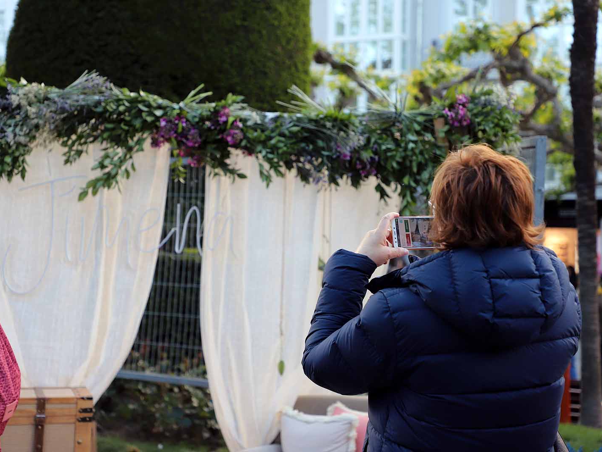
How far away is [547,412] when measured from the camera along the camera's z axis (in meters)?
1.64

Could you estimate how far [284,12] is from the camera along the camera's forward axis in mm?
4979

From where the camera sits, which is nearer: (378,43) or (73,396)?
(73,396)

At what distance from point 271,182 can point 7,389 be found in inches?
75.3

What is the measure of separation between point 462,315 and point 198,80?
358cm

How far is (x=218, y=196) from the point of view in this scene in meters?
4.16

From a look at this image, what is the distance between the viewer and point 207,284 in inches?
164

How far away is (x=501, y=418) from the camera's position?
1.56m

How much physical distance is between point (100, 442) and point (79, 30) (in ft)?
9.73

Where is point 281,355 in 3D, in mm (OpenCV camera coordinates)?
(-120, 815, 4217)

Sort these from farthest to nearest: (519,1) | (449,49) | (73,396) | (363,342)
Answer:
(519,1)
(449,49)
(73,396)
(363,342)

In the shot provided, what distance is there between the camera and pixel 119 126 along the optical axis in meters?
3.88

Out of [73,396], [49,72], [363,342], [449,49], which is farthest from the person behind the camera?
[449,49]

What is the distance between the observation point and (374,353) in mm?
1538

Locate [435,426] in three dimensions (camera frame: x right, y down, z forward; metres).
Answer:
(0.31, 0.46, 1.55)

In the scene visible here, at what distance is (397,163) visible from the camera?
4035mm

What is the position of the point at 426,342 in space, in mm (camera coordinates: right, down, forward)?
(286, 264, 1533)

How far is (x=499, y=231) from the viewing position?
1577 mm

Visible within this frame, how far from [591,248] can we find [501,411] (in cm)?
465

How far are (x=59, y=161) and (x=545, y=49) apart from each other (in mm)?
16470

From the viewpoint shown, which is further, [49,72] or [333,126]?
[49,72]

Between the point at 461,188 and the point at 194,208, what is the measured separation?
286cm

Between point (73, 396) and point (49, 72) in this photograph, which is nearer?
point (73, 396)
